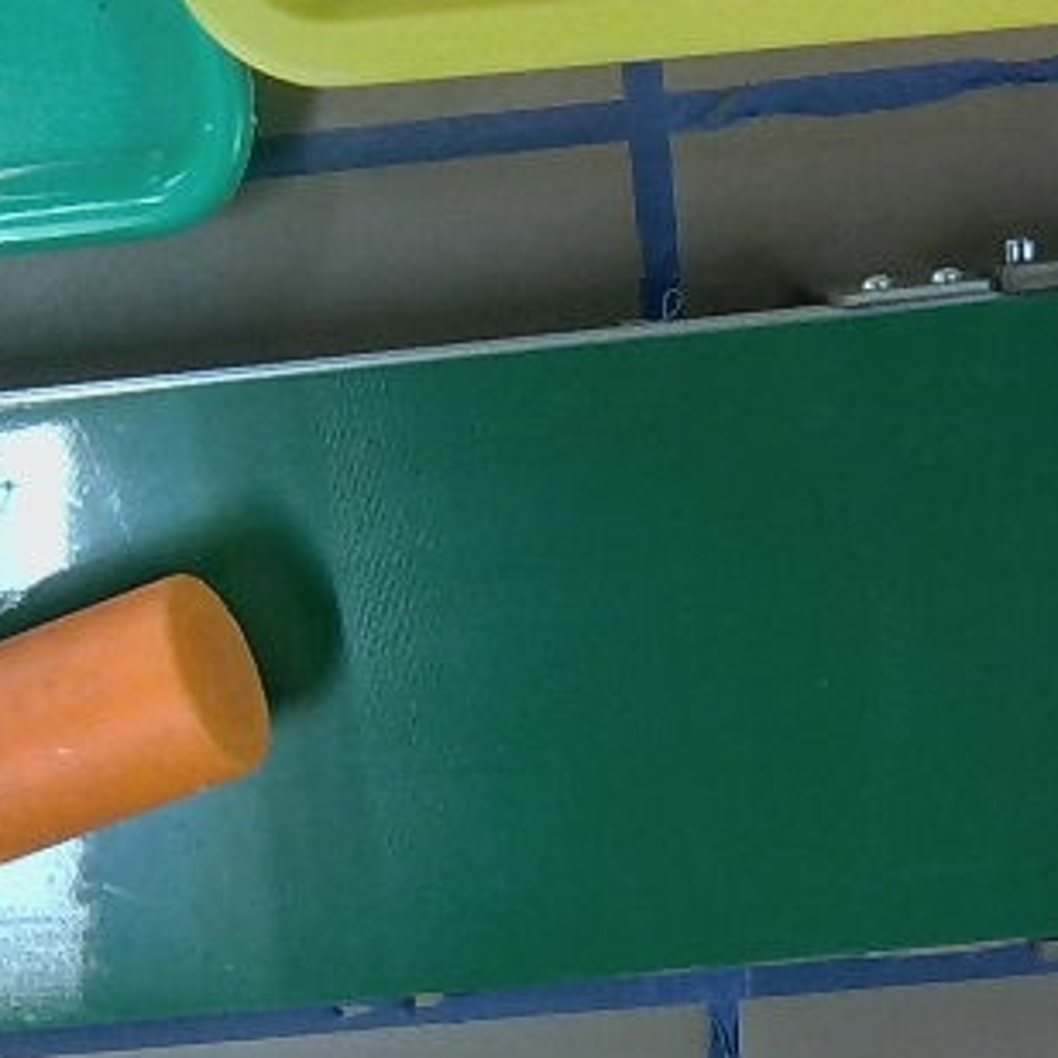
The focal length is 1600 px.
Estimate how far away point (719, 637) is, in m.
0.357
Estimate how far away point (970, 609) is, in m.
0.355
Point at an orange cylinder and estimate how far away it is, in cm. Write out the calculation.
Pixel: (46, 736)
Opposite edges: (8, 640), (80, 833)
Apparent size = sqrt((80 - 8)^2 + (833 - 640)^2) = 206 px
True size: about 4.5 cm
Depth = focal length * true size / apparent size = 1600 * 4.5 / 206 = 35.0 cm
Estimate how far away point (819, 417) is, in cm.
34.3
